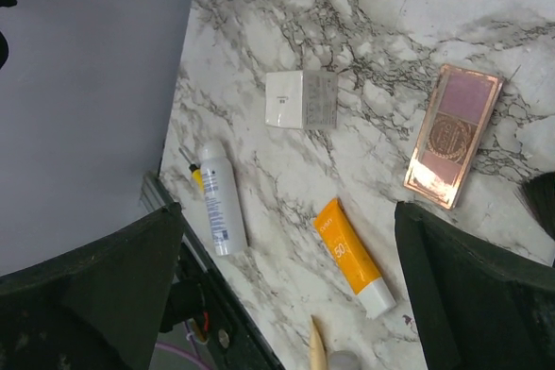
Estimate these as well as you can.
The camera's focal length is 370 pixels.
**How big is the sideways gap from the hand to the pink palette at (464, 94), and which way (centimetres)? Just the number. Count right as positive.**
12.4

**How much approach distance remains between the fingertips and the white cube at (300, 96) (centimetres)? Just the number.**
18.8

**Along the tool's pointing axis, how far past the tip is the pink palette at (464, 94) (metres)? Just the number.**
0.132

